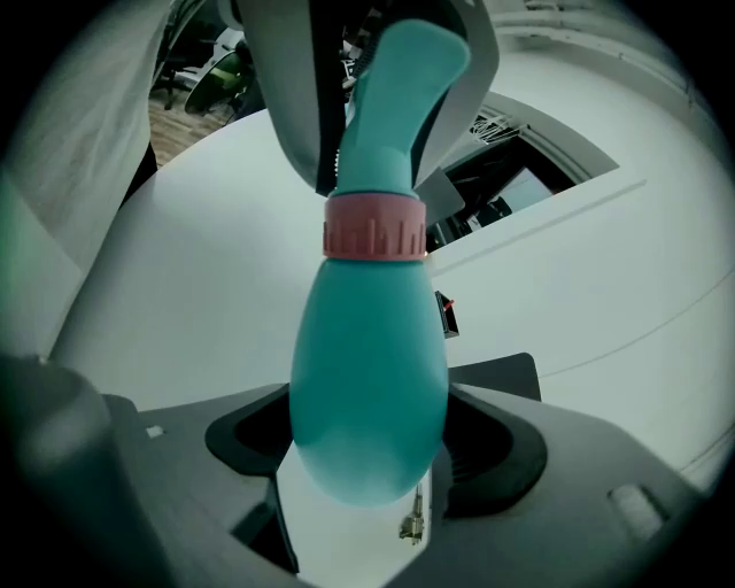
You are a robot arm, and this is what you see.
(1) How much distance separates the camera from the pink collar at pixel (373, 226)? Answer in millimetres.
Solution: 59
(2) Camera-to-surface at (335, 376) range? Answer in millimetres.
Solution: 61
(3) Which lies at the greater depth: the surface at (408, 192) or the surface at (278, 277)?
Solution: surface at (278, 277)
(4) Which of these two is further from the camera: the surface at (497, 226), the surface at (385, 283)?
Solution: surface at (497, 226)
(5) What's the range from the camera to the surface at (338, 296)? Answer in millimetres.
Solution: 64
